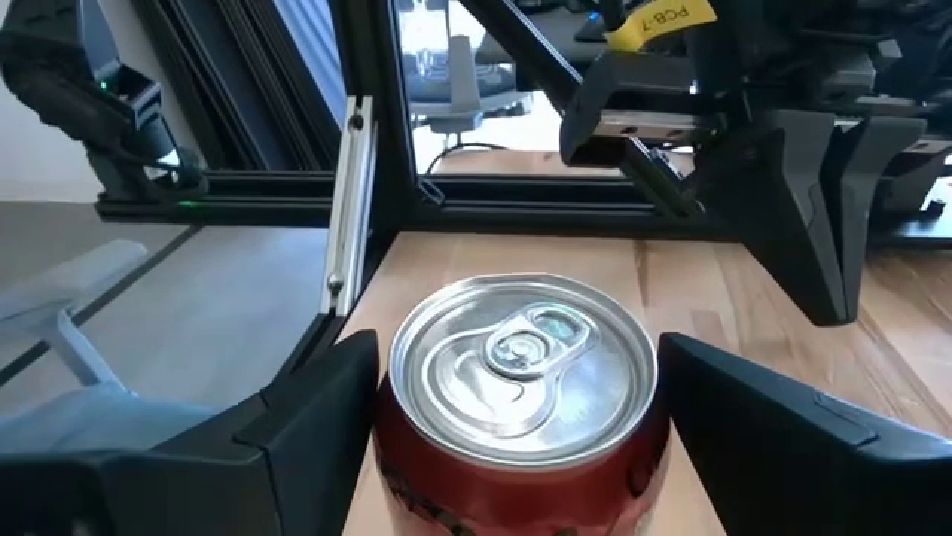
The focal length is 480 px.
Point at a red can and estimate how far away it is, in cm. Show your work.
Location: (521, 426)
Opposite edges: (380, 404), (659, 404)
Span in pixels = 659 - 380 = 279 px
Real span ~ 5.2 cm
Distance = focal length * real span / span in pixels = 480 * 5.2 / 279 = 8.9 cm
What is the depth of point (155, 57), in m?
1.90
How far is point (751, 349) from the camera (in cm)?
26.2
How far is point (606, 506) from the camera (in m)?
0.08
